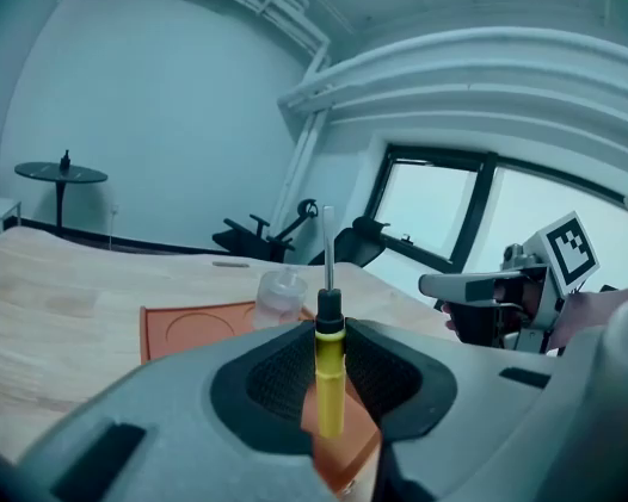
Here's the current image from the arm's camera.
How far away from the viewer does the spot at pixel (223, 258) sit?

~56.1 cm

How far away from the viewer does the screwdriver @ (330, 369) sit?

~9.8 cm

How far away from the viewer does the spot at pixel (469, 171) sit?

~100.1 cm

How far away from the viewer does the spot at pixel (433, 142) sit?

~112.3 cm

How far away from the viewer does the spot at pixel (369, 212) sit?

~163.1 cm

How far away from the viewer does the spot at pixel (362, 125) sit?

~143.9 cm

